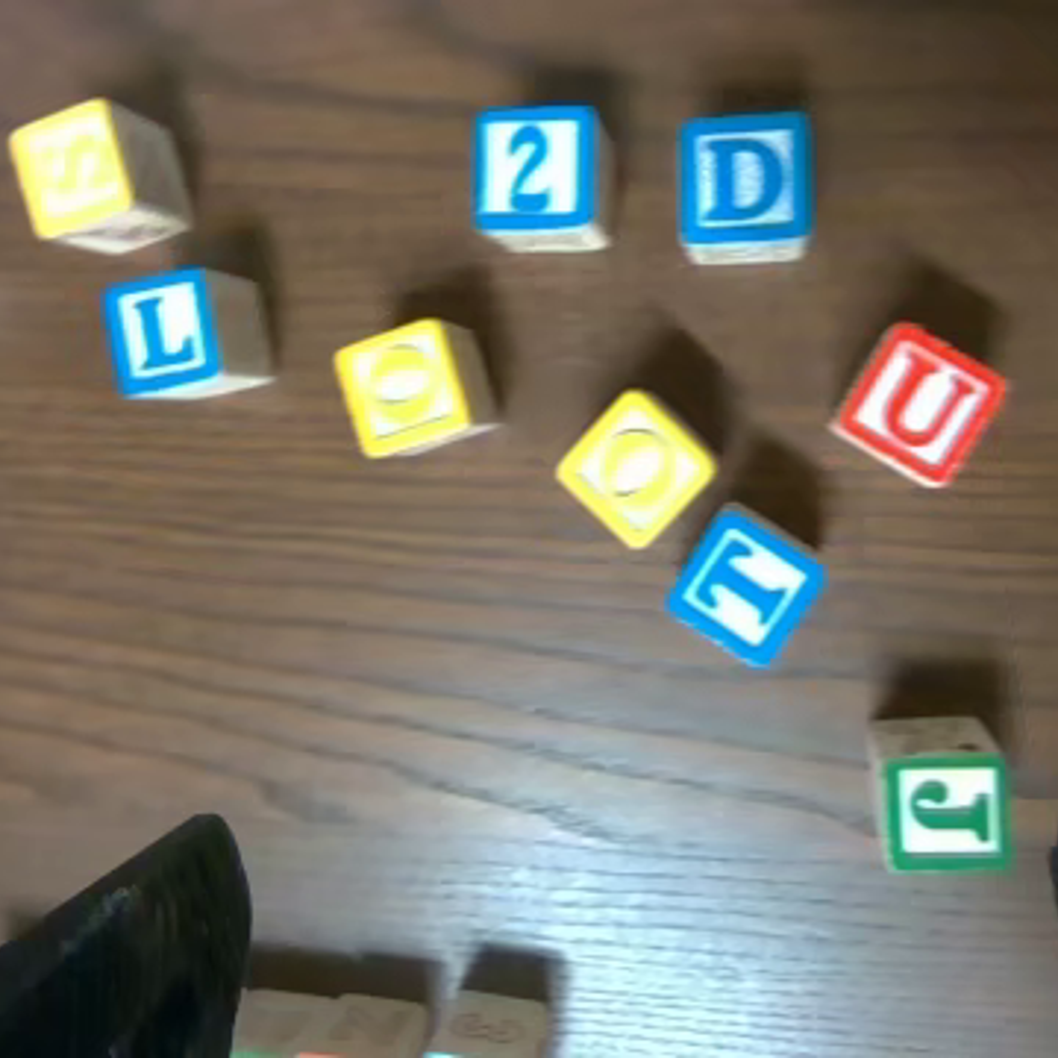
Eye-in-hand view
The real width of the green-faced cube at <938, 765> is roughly 3 centimeters.
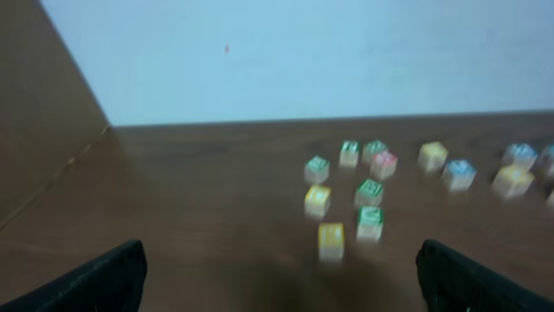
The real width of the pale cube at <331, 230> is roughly 3 centimeters.
